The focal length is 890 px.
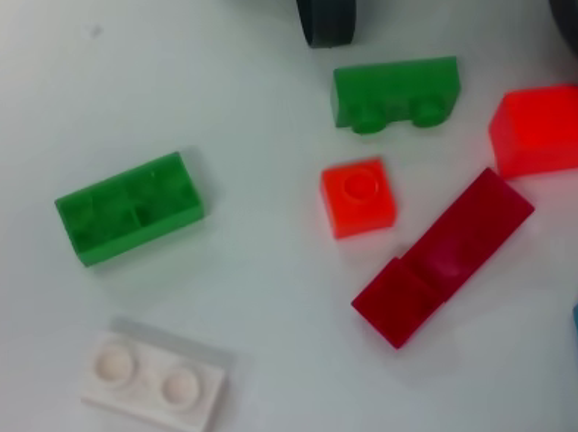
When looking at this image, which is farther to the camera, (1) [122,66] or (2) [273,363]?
(1) [122,66]

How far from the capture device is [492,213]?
0.214 meters

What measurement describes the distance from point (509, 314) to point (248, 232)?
6.7 cm

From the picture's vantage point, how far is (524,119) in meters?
0.216

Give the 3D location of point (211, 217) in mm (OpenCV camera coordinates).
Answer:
(-19, 0, 224)

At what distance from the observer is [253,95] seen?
23.8 cm

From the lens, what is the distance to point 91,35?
0.798ft

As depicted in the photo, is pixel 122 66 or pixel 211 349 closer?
pixel 211 349

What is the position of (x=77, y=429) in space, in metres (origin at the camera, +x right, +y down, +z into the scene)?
(-0.048, 0.048, 0.205)

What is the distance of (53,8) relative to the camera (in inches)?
9.70

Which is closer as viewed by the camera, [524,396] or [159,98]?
[524,396]

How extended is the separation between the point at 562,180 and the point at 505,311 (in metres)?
0.040

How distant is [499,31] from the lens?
24.6cm

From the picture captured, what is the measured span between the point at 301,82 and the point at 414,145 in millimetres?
35

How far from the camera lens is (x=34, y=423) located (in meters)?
0.205

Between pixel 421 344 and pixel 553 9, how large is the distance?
0.305ft

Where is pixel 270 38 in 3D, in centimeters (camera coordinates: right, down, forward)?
(-0.5, -4.9, 24.4)

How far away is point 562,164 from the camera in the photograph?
22.5cm

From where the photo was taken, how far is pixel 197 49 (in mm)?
242

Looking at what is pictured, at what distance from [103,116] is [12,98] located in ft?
0.079

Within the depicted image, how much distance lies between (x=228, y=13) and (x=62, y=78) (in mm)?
48
